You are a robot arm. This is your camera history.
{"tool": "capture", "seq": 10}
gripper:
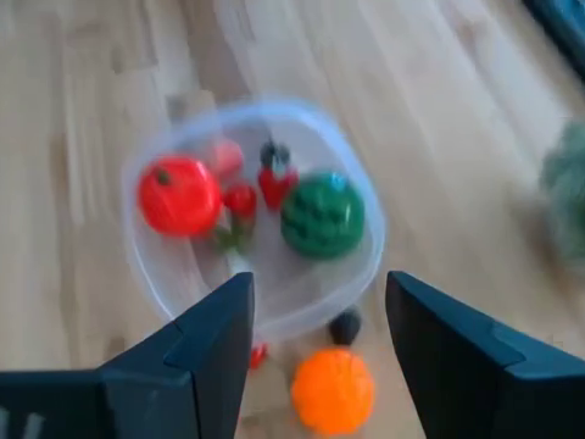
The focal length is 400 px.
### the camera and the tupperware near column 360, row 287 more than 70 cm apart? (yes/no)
no

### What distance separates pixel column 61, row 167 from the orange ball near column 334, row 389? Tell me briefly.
28.3 cm or so.

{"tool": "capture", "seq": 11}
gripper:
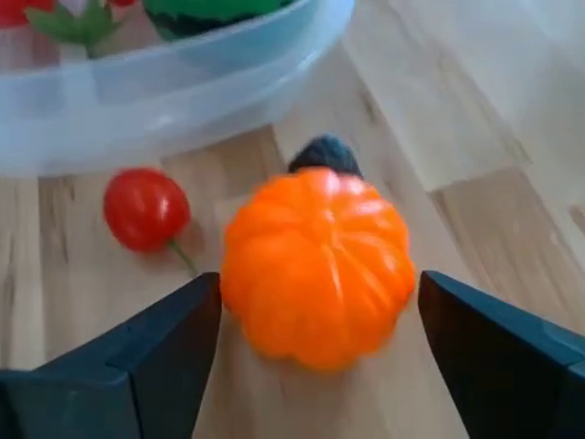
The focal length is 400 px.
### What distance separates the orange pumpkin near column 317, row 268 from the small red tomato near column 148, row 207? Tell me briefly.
Close to 5.8 cm.

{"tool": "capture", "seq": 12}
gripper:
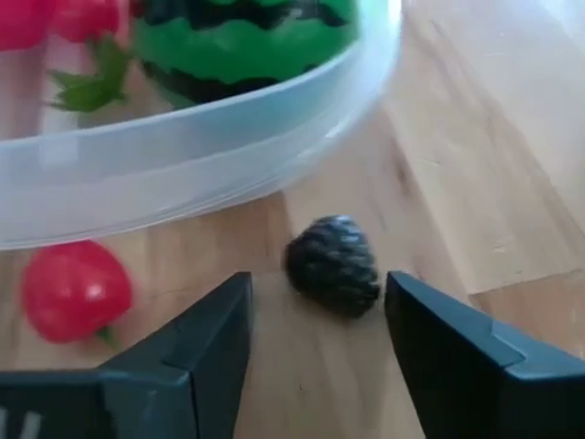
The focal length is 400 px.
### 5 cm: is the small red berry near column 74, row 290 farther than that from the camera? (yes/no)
yes

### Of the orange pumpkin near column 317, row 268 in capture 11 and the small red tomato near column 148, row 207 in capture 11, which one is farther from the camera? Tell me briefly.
Farther: the small red tomato

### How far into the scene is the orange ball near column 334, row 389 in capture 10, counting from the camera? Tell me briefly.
I'd estimate 24.3 cm.

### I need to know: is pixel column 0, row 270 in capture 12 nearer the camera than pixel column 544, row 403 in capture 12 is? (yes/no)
no

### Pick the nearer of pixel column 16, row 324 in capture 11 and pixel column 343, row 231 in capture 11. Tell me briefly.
Pixel column 343, row 231 in capture 11 sits closer.

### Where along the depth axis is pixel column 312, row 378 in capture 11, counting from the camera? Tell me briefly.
Its depth is about 11.3 cm.

